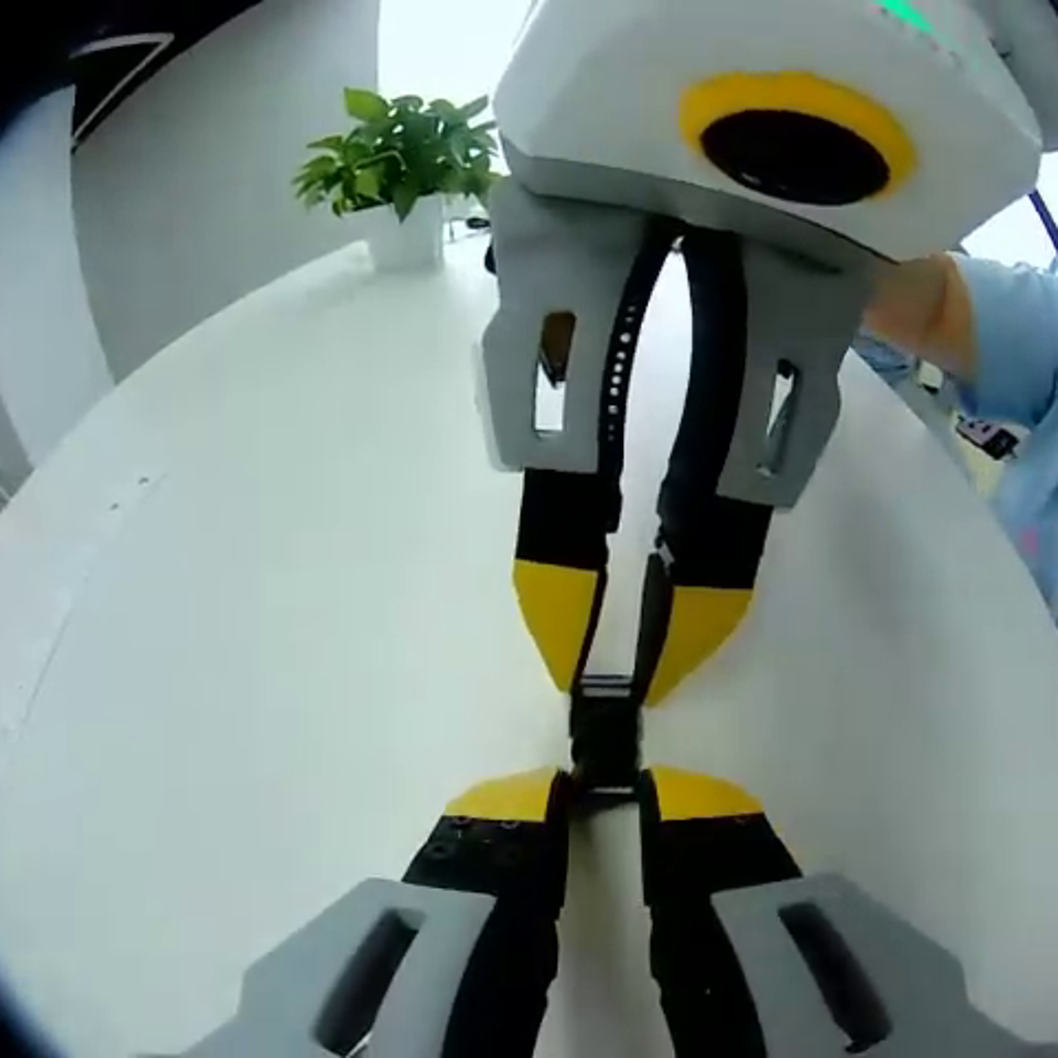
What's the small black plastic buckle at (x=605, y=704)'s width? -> Roughly 2.0 cm.
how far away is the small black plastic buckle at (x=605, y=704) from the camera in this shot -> Close to 13.5 cm.
